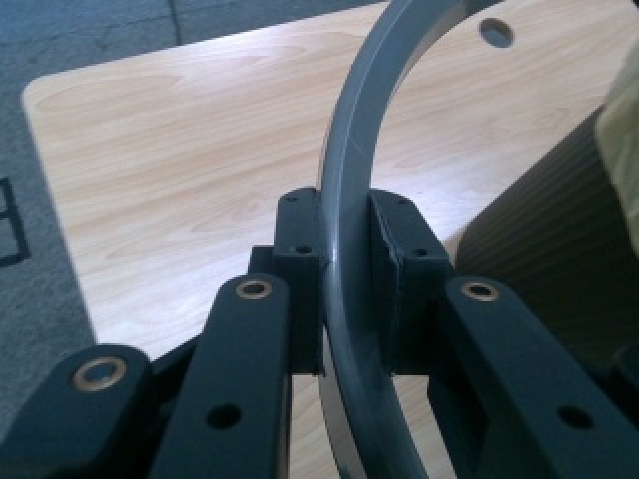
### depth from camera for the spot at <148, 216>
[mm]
I'd estimate 395 millimeters.

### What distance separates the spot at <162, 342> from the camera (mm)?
That's 361 millimeters.

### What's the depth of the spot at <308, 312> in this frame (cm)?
It's roughly 8.5 centimeters from the lens.

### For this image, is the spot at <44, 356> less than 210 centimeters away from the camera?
yes

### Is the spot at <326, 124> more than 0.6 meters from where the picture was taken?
no

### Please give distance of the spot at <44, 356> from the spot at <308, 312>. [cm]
Estimated: 102.0 centimeters.

